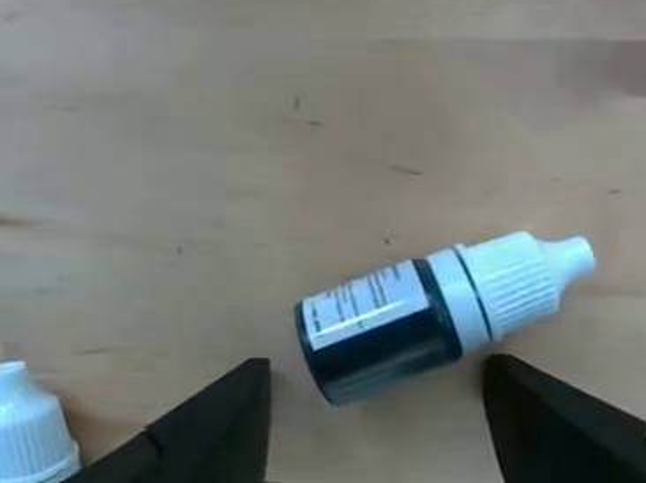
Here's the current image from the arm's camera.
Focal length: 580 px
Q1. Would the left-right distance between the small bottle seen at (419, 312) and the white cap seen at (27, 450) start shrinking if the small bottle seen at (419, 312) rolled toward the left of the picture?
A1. Yes.

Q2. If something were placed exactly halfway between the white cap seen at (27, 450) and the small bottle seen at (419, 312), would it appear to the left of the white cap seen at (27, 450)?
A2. No.

